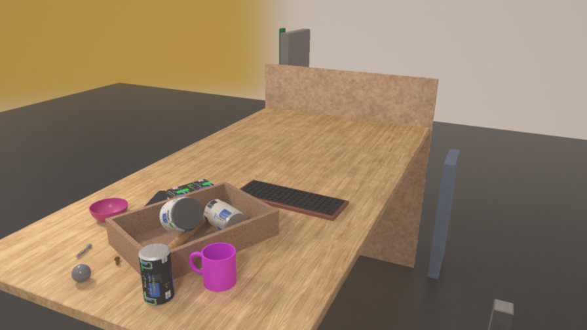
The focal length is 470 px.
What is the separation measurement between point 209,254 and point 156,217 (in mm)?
291

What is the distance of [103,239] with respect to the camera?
1272 millimetres

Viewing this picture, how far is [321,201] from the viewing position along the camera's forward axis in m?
1.472

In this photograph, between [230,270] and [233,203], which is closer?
[230,270]

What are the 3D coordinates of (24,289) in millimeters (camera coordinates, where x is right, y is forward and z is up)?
(-614, 1067, -285)

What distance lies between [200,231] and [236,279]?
25.4cm

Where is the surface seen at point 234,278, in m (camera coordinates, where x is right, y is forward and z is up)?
(-0.136, 1.086, -0.264)

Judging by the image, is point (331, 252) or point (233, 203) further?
point (233, 203)

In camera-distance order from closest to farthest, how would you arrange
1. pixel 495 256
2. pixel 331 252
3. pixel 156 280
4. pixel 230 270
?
pixel 156 280, pixel 230 270, pixel 331 252, pixel 495 256

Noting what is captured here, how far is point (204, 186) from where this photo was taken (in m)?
1.432

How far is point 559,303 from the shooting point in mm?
2322

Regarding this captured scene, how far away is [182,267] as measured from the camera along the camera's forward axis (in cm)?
111.6

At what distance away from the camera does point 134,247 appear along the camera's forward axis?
110.8 centimetres

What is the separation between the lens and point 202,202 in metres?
1.414

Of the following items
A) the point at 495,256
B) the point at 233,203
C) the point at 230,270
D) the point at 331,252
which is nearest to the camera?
the point at 230,270

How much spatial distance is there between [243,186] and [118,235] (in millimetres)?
496

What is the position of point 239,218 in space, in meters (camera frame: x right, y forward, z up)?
(-0.148, 1.282, -0.147)

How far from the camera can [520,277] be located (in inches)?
99.41

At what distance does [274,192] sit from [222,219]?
1.007 ft

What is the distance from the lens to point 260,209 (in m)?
1.333

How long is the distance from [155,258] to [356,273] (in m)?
1.728

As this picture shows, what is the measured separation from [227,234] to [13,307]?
1654mm
